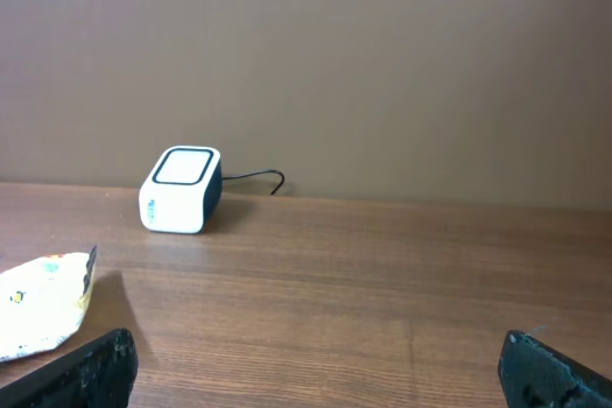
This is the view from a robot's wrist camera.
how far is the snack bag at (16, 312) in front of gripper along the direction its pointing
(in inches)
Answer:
6.8 inches forward.
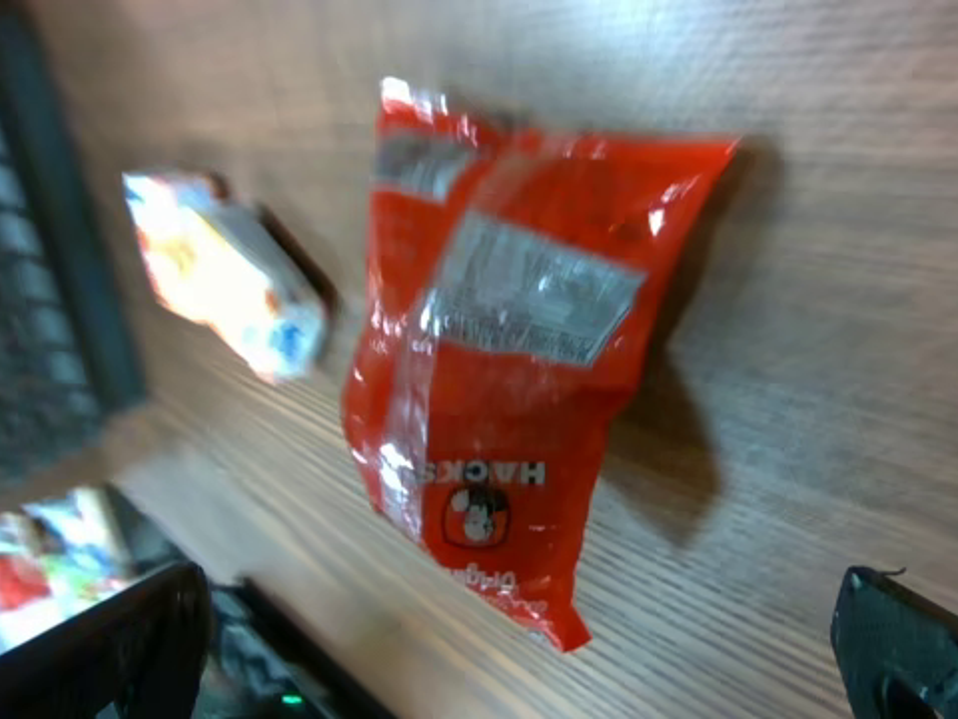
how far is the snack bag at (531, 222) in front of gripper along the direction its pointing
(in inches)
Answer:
2.7 inches forward.
